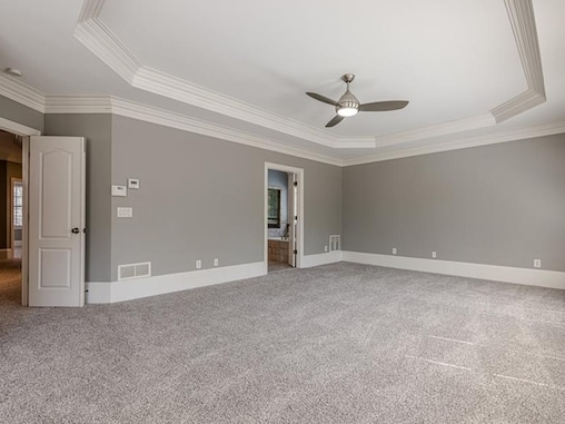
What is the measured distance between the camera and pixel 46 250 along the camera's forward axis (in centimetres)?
392

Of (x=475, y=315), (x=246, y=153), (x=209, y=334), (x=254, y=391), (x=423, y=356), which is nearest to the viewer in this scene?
(x=254, y=391)

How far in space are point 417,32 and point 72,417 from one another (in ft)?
12.7

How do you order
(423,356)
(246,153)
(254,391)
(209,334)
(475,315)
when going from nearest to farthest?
(254,391) < (423,356) < (209,334) < (475,315) < (246,153)

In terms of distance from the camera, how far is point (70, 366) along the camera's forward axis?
2.34 m

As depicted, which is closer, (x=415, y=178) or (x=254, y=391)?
(x=254, y=391)

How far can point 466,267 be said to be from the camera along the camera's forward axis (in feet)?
19.4

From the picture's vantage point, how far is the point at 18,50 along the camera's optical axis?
299 centimetres

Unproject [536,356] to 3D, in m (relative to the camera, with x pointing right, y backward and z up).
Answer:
(2.09, -2.55, -1.19)

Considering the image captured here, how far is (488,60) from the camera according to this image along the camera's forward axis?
337cm

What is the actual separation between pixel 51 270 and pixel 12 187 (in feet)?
21.4

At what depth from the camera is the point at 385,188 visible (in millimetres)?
7110

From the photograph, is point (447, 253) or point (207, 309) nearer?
point (207, 309)

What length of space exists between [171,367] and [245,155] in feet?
13.6

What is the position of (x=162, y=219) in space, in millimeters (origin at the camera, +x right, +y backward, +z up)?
(-1774, -4683, -121)

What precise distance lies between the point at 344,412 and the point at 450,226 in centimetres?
531

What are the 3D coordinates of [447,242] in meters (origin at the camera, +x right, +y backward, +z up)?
(3.25, -6.15, -0.60)

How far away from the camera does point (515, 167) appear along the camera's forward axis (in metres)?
5.41

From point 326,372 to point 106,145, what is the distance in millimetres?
3862

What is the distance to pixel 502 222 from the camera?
5.52 m

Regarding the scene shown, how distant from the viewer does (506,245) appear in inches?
215

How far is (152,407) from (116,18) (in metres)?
3.05
